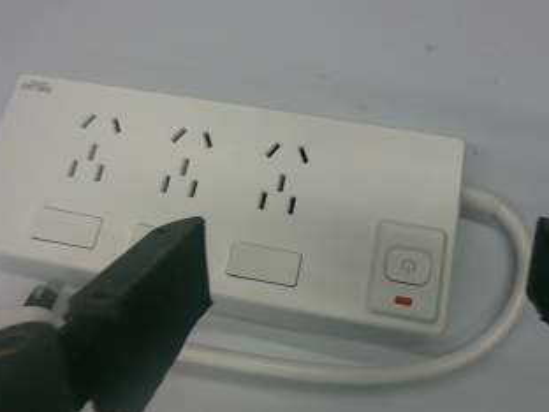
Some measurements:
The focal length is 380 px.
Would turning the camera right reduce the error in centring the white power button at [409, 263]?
Yes.
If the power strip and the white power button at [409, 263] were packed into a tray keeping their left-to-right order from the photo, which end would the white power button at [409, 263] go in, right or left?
Right.
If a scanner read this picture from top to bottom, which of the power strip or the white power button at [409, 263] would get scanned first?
The power strip.
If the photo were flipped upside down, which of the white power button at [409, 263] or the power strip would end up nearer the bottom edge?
The power strip.
